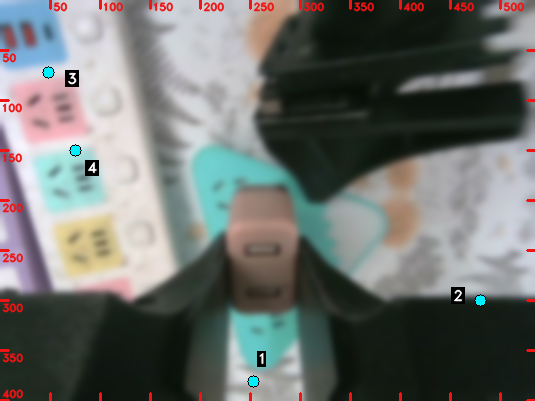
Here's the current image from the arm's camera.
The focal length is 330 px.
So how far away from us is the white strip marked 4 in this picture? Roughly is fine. Its depth is about 8 inches.
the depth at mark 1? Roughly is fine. I'd say 11 inches.
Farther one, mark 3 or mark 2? Mark 3 lies farther out.
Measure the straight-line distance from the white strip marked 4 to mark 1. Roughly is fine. About 9 inches, straight-line.
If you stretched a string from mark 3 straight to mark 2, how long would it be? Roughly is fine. Estimated: 9 inches.
